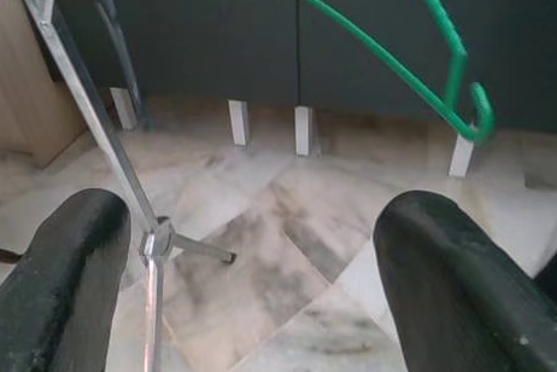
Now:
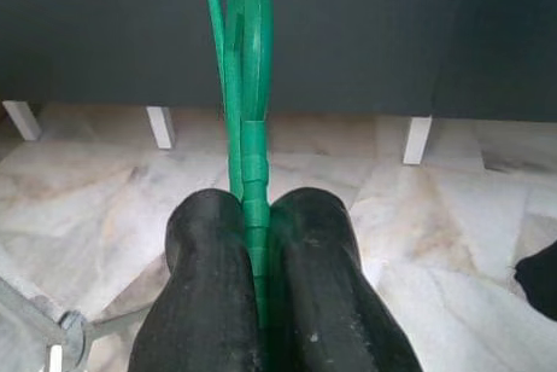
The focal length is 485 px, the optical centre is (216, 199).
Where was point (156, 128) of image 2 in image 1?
[234, 126]
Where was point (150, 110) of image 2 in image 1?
[231, 111]
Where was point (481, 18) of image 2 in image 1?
[518, 41]
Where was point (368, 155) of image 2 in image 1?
[418, 166]
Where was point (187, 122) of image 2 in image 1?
[261, 125]
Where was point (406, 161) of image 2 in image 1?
[452, 173]
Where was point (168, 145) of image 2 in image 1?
[242, 142]
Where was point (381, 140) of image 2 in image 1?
[431, 156]
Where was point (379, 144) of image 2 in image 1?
[429, 159]
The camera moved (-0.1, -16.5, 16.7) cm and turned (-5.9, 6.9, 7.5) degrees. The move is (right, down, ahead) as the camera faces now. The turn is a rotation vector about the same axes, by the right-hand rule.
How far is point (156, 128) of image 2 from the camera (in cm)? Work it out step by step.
Match in image 1: (234, 126)
Lens distortion: small
Without the rotation = (234, 126) rotated by (5.9, -6.9, -7.5) degrees = (162, 76)
Parallax in y = 76 - 128 = -52 px
Pixels from centre = 76 - 199 = -123 px
Depth = (focal length * move down - pixels from centre * move ahead) / parallax = (485 * (-16.5) - (-123) * 16.7) / (-52) = (-8002.5 - (-2054.1)) / (-52) = -5948.4 / (-52) = 114.4 cm
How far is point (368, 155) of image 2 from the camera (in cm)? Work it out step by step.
Match in image 1: (418, 166)
Lens distortion: small
Without the rotation = (418, 166) rotated by (5.9, -6.9, -7.5) degrees = (346, 96)
Parallax in y = 96 - 155 = -59 px
Pixels from centre = 96 - 199 = -103 px
Depth = (focal length * move down - pixels from centre * move ahead) / parallax = (485 * (-16.5) - (-103) * 16.7) / (-59) = (-8002.5 - (-1720.1)) / (-59) = -6282.4 / (-59) = 106.5 cm
